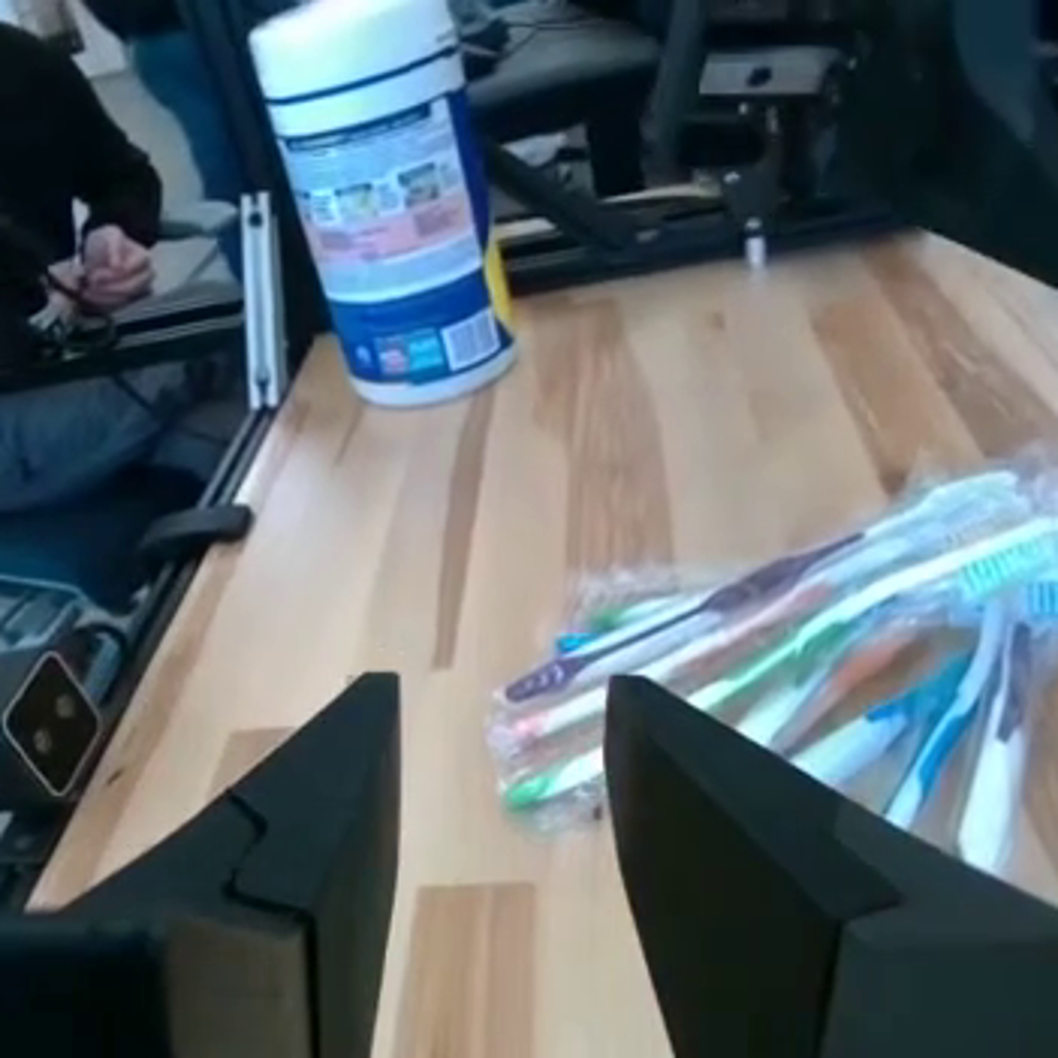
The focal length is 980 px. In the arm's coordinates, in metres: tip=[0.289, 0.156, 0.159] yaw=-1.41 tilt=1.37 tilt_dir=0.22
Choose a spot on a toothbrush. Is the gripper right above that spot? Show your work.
Toothbrush: pixel (996, 785)
Going straight down, the gripper lands: below the picture
Error right in the picture ≈ 0.111 m
Error up in the picture ≈ 0.107 m
Picture right, in the arm's axes = (cos(yaw), sin(yaw)) = (cos(-1.41), sin(-1.41)) = (0.160, -0.987)
Picture up, in the arm's axes = (-sin(yaw), cos(yaw)) = (0.987, 0.160)
Move = error right * picture right + error up * picture up = 0.111 * (0.160, -0.987) + 0.107 * (0.987, 0.160) = (0.123, -0.092) m
Goal = tip + move = (0.289, 0.156) + (0.123, -0.092) = (0.412, 0.064) m
Distance to move = sqrt(0.123^2 + (-0.092)^2) = 0.154 m
Lined up (within 0.02 m)? 0.154 >= 0.02, so no
